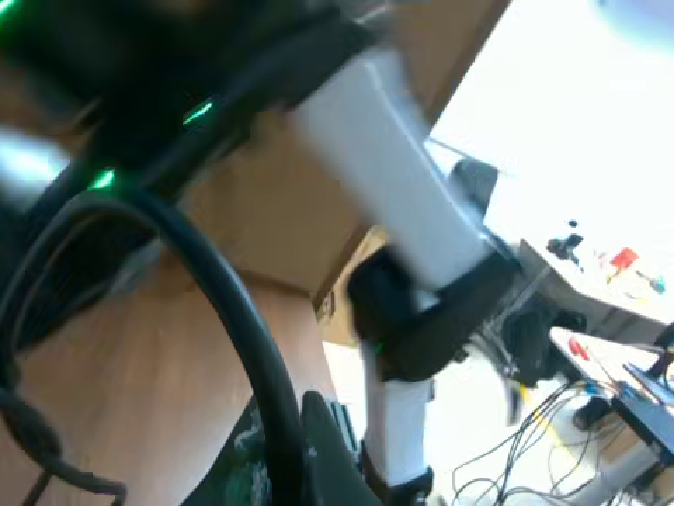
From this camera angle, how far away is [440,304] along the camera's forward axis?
0.341 meters

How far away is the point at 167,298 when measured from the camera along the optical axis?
31.60 inches

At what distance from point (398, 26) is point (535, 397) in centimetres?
269.2

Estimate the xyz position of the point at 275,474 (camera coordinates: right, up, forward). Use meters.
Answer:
(-0.009, -0.031, 0.063)

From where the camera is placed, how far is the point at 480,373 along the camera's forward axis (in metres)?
2.948

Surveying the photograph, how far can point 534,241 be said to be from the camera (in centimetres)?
302.0

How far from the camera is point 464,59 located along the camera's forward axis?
0.822 m

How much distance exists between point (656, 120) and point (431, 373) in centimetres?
295.8

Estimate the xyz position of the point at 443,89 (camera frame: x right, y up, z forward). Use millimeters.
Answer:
(190, 297, 846)

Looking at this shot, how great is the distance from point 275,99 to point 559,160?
2925mm

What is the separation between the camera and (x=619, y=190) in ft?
9.507

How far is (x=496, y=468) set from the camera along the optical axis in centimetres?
226.3

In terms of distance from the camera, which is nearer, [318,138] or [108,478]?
[318,138]

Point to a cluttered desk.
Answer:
(632, 380)

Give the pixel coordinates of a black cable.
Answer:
(226, 297)

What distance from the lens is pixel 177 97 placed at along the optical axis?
0.202 meters

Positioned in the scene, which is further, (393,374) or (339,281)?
(339,281)

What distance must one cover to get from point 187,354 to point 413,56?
63.3 cm

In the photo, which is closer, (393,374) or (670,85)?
(393,374)
